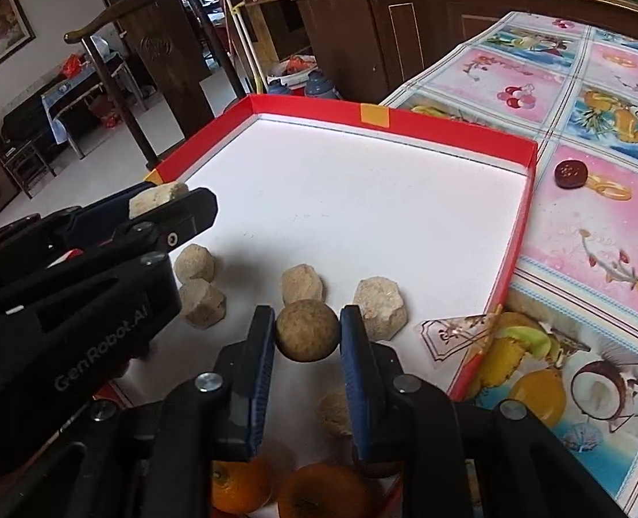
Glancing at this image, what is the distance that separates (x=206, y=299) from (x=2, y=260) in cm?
10.8

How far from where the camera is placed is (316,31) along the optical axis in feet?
4.641

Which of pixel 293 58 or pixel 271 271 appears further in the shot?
pixel 293 58

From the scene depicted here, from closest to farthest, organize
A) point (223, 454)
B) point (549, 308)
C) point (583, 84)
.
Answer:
1. point (223, 454)
2. point (549, 308)
3. point (583, 84)

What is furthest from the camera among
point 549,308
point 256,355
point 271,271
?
point 271,271

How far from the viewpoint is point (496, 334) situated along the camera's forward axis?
15.8 cm

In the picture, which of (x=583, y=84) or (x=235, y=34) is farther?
(x=235, y=34)

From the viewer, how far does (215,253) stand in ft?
0.739

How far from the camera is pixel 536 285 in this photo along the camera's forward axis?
0.167m

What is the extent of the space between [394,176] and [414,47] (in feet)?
4.442

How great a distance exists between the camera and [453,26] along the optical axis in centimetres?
109.9

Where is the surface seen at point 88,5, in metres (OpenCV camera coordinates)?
(-3.008, -3.241, 2.956)

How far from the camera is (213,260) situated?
0.692 ft

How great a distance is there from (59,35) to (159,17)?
407.8 centimetres

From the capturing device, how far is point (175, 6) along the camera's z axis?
260.9cm

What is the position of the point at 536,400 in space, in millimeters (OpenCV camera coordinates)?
(99, 67, 131)

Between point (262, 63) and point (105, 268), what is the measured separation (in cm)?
220.7

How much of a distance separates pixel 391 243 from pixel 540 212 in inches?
4.11

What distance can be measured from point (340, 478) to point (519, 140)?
0.214 meters

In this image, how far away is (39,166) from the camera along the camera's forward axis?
2872 mm

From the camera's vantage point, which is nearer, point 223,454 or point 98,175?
point 223,454

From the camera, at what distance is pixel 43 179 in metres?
2.873

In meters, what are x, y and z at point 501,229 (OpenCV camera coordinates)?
(0.108, -0.016, 0.189)
